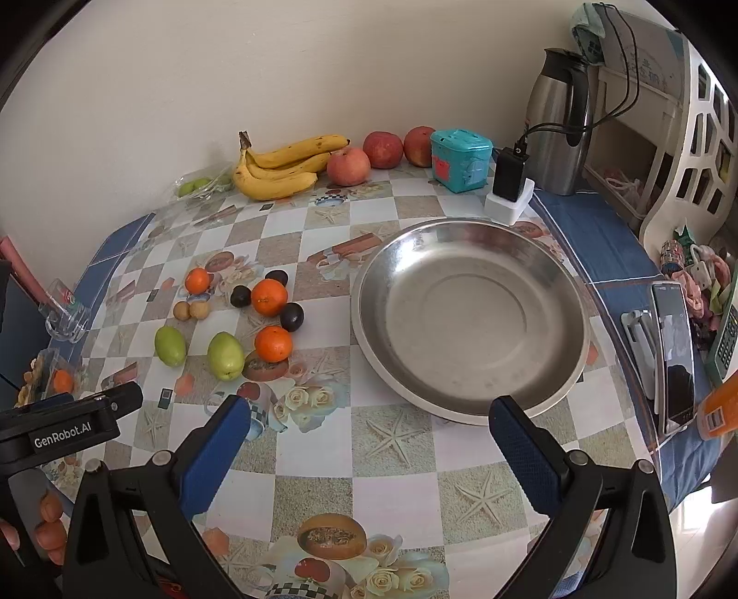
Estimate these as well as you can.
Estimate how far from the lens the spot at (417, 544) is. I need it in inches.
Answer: 6.2
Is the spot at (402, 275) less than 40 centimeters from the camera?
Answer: yep
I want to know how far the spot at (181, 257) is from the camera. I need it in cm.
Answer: 39.5
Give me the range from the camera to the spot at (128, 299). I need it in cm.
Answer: 36.4
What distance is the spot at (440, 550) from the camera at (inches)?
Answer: 6.0
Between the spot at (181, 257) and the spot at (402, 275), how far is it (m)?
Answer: 0.366
